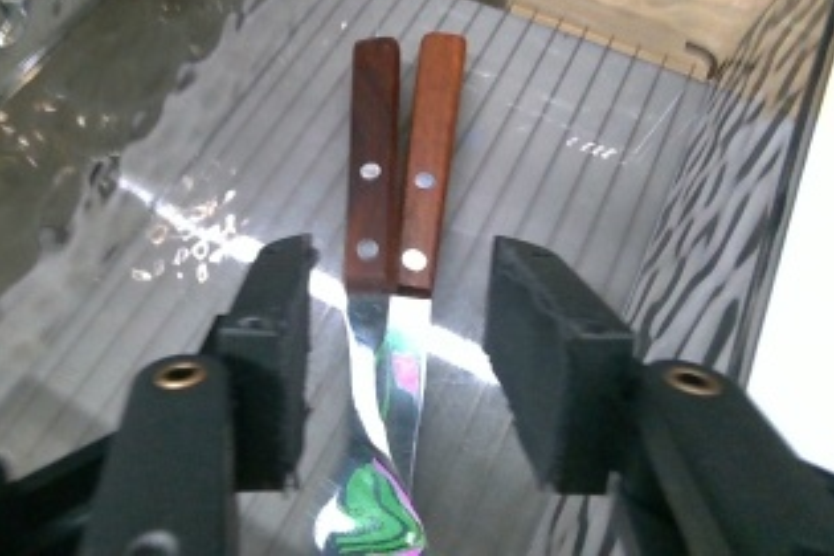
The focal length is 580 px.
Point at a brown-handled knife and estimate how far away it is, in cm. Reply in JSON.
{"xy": [395, 191], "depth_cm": 18.7}
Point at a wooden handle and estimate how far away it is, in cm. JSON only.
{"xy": [443, 46], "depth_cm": 20.6}
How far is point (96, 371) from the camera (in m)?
0.172
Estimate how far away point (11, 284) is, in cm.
15.3
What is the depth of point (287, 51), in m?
0.221
